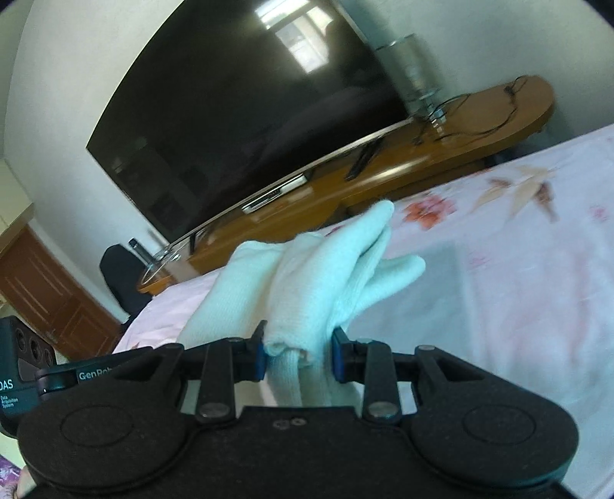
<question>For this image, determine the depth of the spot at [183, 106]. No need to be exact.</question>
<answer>81cm</answer>
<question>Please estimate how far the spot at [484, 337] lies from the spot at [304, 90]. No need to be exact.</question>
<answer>75cm</answer>
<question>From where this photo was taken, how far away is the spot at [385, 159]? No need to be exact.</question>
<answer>73cm</answer>
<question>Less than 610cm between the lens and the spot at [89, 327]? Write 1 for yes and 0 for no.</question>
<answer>1</answer>
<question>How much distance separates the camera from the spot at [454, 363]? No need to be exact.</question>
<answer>8cm</answer>
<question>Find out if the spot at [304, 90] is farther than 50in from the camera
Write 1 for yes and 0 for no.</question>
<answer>0</answer>
